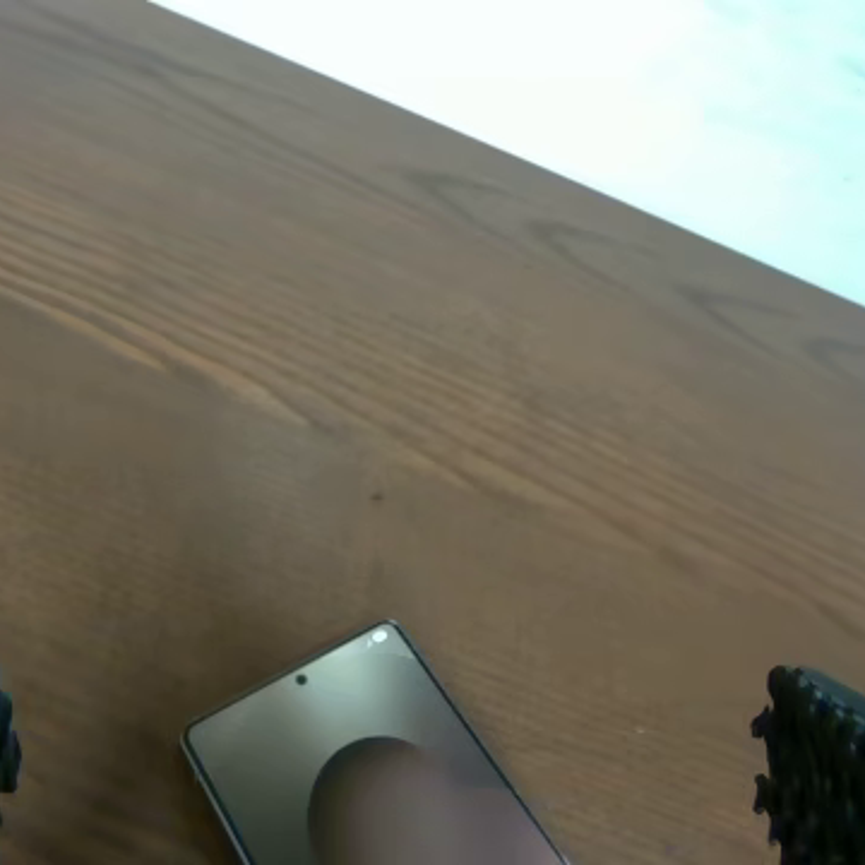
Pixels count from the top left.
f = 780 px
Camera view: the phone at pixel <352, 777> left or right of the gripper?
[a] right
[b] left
[b]

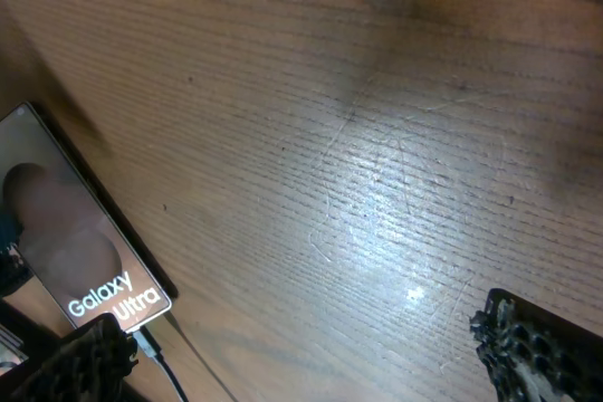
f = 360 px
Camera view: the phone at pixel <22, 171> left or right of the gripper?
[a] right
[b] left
[b]

